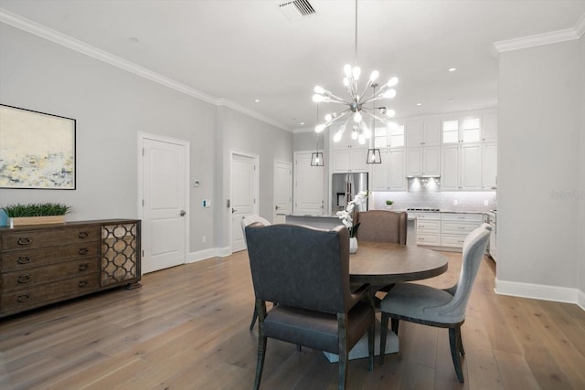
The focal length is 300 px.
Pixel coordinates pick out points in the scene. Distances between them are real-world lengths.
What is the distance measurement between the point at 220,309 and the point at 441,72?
4.24m

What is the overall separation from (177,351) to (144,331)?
52cm

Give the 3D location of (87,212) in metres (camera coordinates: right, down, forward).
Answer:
(-2.45, 0.21, 3.62)

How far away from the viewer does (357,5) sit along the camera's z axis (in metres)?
2.76

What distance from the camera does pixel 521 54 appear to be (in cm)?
351

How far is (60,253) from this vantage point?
3.05 meters

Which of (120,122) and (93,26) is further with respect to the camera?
(120,122)

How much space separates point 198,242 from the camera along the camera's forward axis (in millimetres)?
5301

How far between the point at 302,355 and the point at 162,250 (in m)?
3.21

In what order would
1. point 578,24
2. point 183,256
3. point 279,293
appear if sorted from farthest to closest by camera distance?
point 183,256
point 578,24
point 279,293

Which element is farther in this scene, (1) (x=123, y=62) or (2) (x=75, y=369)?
(1) (x=123, y=62)

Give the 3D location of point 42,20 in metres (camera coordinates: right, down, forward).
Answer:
(-2.52, -1.76, 3.05)

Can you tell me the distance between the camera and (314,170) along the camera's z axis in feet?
25.4

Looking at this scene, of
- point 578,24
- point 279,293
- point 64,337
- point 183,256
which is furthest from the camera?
point 183,256

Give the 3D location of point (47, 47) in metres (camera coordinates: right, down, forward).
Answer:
(-2.65, -1.59, 3.28)

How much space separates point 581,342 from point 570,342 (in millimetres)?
88

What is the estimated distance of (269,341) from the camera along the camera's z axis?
2.42 m

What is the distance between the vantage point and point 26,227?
9.22 ft

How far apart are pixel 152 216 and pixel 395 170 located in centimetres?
494

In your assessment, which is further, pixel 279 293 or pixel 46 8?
pixel 46 8

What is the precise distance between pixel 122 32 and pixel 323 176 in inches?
205

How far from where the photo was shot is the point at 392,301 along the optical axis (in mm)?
2025

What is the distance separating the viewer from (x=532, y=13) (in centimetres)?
291
